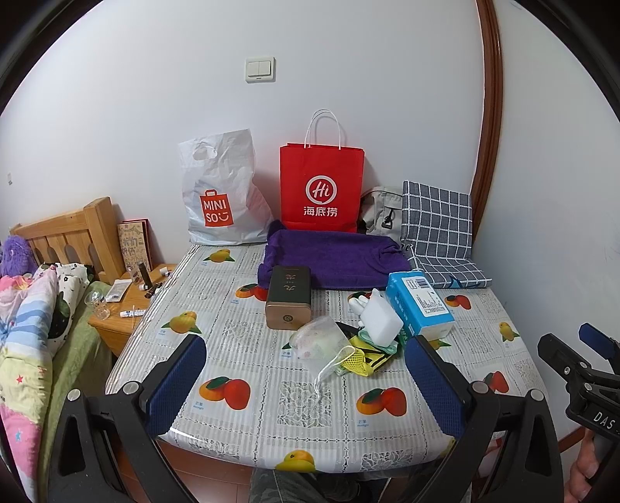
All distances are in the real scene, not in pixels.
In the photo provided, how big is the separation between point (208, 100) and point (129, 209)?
53.8cm

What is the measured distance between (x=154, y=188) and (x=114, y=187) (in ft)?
0.72

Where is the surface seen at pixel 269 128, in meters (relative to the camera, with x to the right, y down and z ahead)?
(-0.111, -0.429, 0.633)

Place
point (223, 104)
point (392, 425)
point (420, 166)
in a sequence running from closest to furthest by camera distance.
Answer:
point (392, 425)
point (223, 104)
point (420, 166)

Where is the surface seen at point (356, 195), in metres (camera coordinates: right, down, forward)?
(0.142, -0.206, 0.640)

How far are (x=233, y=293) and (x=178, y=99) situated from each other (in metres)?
0.66

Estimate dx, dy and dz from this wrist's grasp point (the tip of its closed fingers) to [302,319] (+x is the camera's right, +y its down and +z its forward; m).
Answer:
(-0.007, 0.056, 0.289)

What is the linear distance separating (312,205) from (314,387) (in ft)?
1.60

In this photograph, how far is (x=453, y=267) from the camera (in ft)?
1.97

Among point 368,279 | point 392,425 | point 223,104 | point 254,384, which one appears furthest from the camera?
point 223,104

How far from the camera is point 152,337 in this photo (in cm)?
38.3

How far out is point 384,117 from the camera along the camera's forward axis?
1.995 ft

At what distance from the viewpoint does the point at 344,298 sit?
51.4 centimetres

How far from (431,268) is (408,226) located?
0.13 meters

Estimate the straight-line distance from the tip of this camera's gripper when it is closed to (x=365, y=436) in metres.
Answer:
0.26

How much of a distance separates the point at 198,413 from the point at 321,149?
2.087 ft

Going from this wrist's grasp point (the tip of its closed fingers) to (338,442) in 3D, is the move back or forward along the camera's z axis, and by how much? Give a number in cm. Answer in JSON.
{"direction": "forward", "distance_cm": 13.4}

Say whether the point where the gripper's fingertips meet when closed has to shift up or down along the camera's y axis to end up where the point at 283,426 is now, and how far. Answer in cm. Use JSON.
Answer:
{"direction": "down", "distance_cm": 18.9}

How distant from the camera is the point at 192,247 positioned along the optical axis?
0.66 m

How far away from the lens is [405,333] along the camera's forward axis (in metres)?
0.43

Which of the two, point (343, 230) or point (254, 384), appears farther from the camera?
point (343, 230)

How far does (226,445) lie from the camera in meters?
0.25

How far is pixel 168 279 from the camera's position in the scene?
531mm

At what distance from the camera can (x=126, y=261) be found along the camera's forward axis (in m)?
0.81

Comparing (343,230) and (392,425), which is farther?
(343,230)

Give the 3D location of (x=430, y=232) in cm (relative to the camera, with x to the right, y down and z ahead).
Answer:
(36.0, -10.5, 62.1)

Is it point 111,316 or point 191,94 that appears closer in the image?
point 191,94
